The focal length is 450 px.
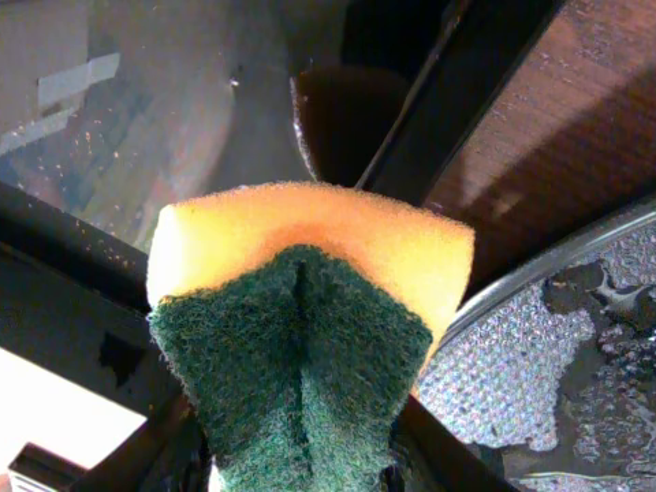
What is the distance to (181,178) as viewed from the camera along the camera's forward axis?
0.141 m

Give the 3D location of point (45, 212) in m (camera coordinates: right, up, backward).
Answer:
(-0.111, 0.013, -0.165)

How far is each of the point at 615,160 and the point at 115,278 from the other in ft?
0.566

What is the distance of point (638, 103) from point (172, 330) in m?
0.109

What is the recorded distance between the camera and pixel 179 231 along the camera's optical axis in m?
0.061

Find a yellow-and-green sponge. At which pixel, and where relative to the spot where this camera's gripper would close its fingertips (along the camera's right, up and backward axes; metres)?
(302, 315), offset (0.005, 0.023, 0.026)

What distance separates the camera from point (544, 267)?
0.414ft

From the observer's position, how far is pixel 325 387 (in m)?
0.073

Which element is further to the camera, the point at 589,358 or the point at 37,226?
the point at 37,226

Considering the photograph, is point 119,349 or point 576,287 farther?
point 119,349

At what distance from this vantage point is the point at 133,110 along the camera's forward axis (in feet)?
0.426

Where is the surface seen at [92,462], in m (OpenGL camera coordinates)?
(-0.176, -0.162, -0.315)

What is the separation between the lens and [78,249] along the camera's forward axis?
6.78 inches

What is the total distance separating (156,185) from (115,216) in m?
0.026

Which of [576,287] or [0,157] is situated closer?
[576,287]

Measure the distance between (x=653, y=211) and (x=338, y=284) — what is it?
9.2 centimetres

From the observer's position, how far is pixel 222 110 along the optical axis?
124 millimetres

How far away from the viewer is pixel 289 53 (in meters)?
0.111
